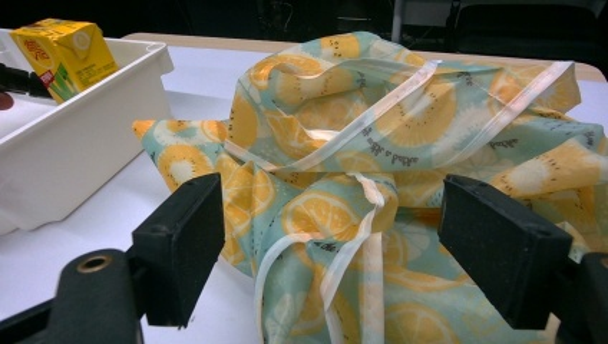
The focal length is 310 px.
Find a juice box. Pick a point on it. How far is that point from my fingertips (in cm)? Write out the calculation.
Where the fingertips would meet: at (327, 189), depth ≈ 11.2 cm
Juice box: at (62, 46), depth ≈ 25.9 cm
Forward = object depth − fingertip depth = 25.9 − 11.2 = 14.7 cm
Right of the fingertips ≈ -21.1 cm
Down from the fingertips ≈ -11.2 cm
Distance = √(forward² + right² + down²) = √(14.7² + (-21.1)² + (-11.2)²) = 28.0 cm
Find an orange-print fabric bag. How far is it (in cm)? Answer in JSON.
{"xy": [360, 119], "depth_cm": 16.1}
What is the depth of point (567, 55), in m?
0.866
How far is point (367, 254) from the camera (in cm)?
11.3
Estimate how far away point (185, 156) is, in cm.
22.2
